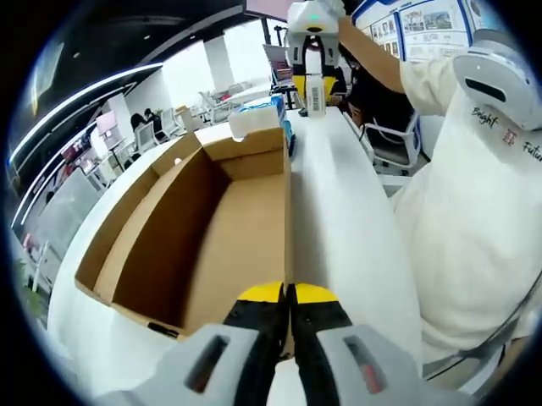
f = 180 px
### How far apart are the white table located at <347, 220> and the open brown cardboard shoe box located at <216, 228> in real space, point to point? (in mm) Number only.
190

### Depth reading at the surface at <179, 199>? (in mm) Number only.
215

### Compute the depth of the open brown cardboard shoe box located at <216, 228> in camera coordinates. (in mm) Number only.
252

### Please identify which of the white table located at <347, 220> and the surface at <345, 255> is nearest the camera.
surface at <345, 255>

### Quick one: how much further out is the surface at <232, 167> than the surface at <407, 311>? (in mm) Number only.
194

